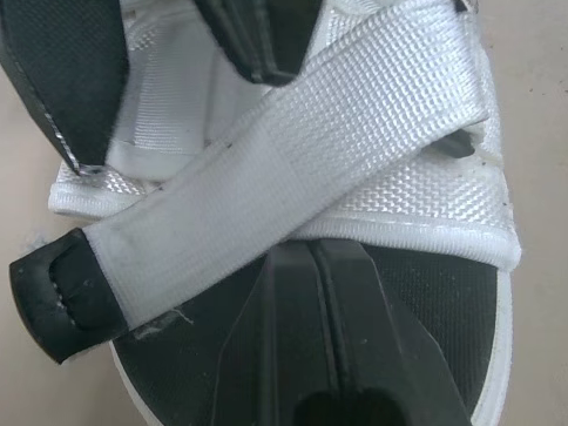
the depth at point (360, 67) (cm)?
That's 8.3 cm.

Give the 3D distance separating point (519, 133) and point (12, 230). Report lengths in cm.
Around 15.4 cm, point to point.

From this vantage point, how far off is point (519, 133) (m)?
It's about 0.123 m away.

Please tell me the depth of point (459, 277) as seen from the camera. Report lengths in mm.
93 mm from the camera.

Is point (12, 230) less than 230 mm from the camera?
Yes.

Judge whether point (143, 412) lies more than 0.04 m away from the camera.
Yes.

